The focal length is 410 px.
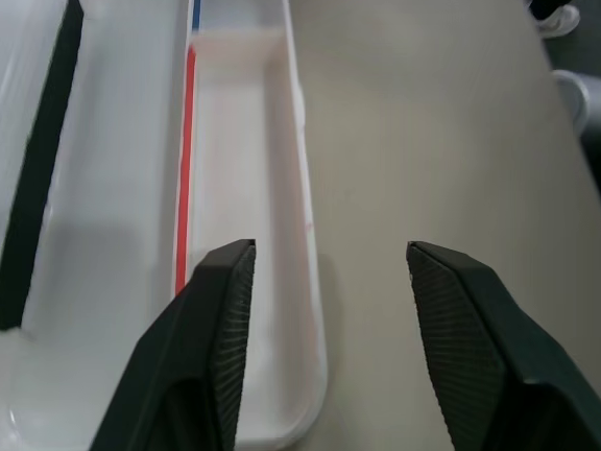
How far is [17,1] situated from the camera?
0.14 m

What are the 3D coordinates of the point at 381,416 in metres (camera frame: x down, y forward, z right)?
(0.050, 0.108, 0.021)

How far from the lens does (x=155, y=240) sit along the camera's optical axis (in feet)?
0.41

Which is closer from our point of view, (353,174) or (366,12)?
(353,174)

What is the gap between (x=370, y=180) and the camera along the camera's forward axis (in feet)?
0.47

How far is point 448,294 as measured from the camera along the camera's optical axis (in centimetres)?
7.8

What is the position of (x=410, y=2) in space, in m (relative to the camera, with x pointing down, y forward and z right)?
(-0.101, 0.183, 0.050)

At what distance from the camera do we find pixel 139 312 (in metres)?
0.11

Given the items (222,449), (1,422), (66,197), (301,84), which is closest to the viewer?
(222,449)

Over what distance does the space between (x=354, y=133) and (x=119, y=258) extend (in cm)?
9.0

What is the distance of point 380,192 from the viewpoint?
0.14 m

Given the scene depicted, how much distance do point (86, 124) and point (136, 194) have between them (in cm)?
3.5

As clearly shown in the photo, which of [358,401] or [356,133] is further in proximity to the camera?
[356,133]

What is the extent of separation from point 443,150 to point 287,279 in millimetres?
77

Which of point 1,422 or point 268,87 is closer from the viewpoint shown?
point 1,422

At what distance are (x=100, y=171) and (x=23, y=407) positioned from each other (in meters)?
0.07

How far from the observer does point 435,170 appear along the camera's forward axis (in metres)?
0.15

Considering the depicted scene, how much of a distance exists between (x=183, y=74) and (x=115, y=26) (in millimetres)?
40

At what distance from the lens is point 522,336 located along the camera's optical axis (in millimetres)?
62

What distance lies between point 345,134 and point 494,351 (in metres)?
0.10

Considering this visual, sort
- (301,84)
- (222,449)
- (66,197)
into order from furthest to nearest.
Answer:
1. (301,84)
2. (66,197)
3. (222,449)

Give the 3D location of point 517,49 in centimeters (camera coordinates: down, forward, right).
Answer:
(-7.7, 17.5, 9.4)

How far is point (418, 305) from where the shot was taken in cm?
10.7
